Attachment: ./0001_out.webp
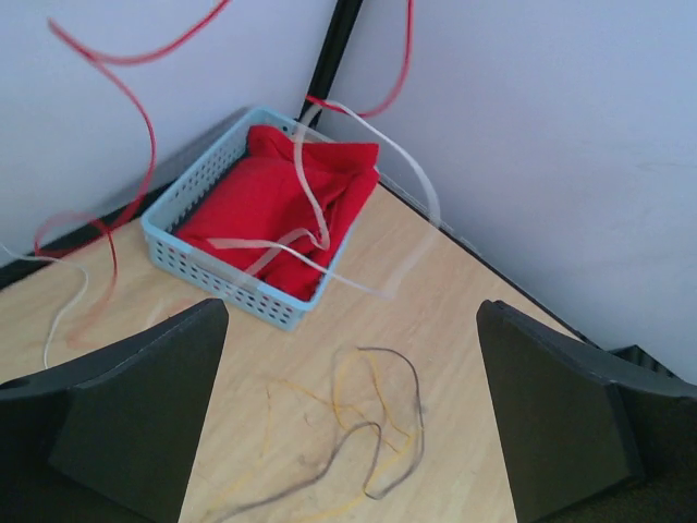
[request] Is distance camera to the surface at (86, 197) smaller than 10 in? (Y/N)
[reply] N
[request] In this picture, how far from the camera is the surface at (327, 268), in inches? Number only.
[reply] 20.0
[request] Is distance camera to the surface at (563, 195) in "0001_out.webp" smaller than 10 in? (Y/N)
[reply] N
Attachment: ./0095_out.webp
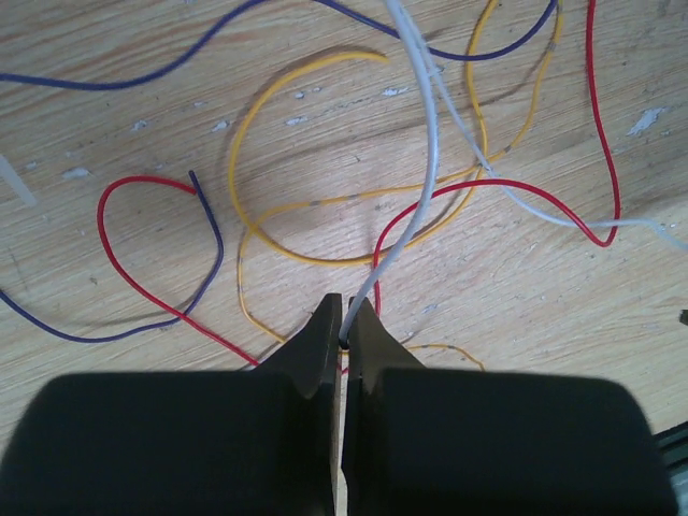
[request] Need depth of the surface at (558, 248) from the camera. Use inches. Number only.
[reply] 8.2
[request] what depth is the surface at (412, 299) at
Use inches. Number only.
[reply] 8.0
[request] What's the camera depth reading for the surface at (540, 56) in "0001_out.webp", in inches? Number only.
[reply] 22.8
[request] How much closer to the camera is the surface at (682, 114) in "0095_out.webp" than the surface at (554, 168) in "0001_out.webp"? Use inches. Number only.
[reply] 18.3
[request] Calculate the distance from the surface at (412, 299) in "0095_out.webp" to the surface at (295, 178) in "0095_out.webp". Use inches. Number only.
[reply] 3.2
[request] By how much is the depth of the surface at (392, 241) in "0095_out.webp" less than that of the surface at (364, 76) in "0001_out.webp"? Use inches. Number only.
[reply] 21.7
